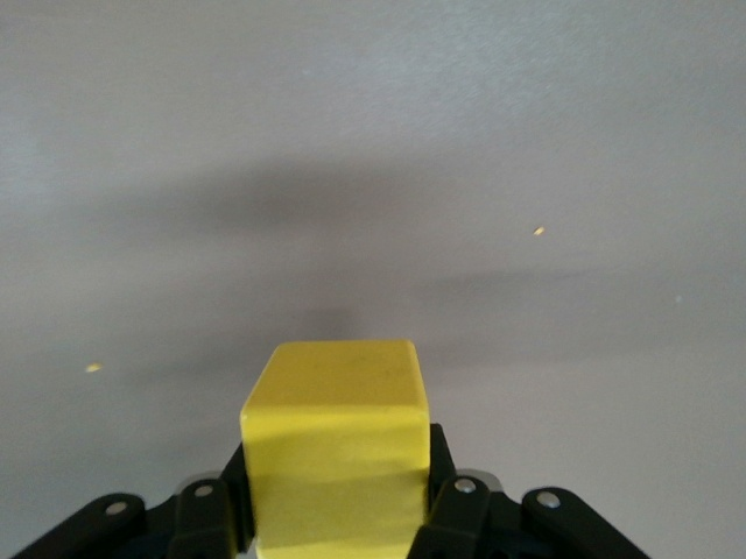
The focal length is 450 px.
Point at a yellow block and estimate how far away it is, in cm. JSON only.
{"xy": [335, 419], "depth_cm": 12.1}
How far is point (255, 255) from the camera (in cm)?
22.4
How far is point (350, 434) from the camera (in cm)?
12.1
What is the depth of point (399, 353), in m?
0.154
